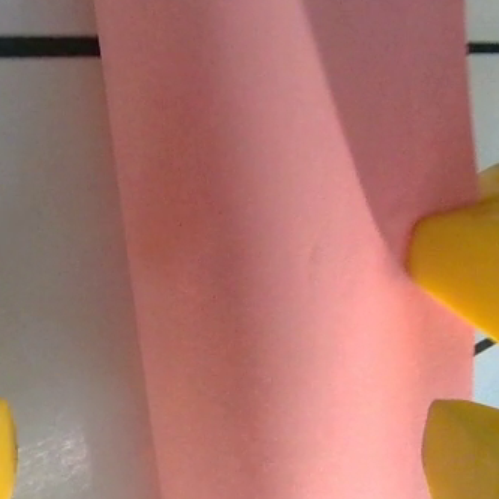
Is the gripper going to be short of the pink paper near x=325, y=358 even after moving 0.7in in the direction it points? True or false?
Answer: true
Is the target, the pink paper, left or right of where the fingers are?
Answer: right
